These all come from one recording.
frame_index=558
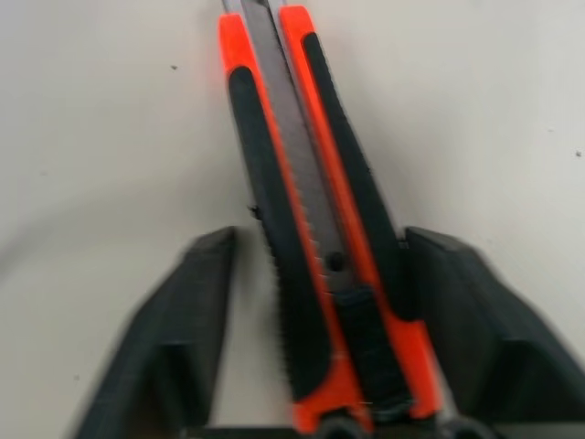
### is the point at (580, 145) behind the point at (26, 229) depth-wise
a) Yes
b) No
a

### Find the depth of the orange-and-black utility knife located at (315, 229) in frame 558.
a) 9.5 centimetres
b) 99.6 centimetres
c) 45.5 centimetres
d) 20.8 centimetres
a

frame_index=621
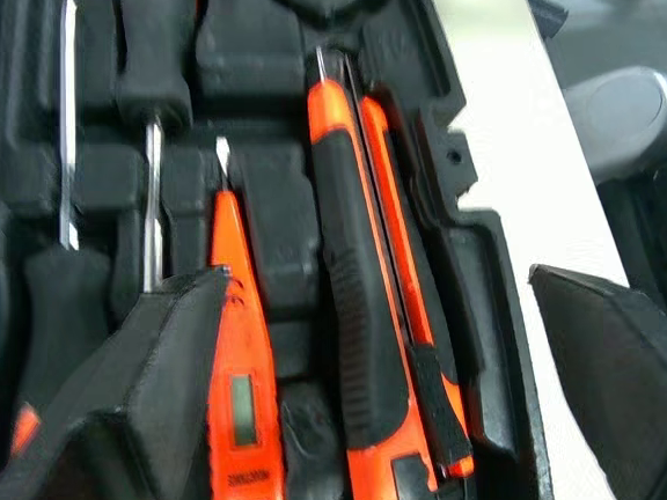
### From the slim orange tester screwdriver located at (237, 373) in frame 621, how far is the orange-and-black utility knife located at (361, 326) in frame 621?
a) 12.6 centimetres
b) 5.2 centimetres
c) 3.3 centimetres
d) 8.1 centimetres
c

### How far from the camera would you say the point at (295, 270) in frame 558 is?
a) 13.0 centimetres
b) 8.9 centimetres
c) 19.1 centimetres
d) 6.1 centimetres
b

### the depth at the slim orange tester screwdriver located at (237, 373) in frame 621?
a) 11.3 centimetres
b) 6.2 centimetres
a

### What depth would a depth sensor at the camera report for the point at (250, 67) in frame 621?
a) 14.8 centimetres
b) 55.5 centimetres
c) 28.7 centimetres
a

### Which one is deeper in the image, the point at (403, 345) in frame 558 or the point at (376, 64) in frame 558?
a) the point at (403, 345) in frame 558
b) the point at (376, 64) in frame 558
b

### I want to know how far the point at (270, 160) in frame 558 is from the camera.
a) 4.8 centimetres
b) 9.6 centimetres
b

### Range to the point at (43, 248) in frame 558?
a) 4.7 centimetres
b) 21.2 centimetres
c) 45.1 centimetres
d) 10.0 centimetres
d

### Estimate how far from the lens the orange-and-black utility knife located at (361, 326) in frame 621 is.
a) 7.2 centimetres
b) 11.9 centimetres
b

